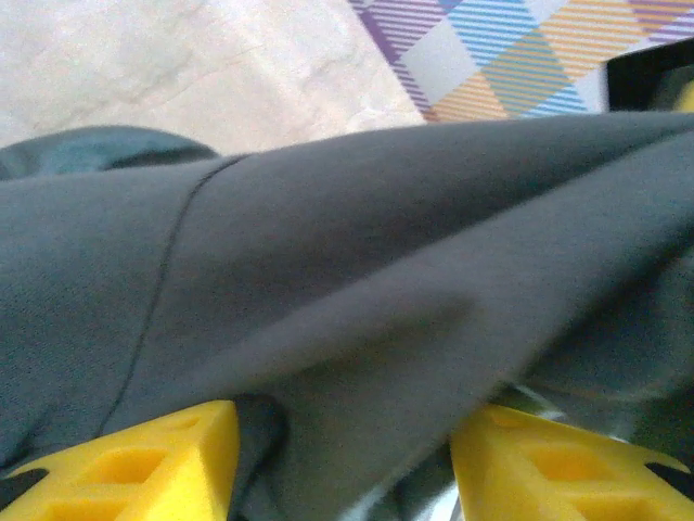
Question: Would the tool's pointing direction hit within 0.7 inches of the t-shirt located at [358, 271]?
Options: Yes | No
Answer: No

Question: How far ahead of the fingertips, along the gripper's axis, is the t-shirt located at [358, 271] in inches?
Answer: 0.3 inches.

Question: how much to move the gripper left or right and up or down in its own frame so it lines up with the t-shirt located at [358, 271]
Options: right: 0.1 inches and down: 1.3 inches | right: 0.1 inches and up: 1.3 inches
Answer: right: 0.1 inches and up: 1.3 inches

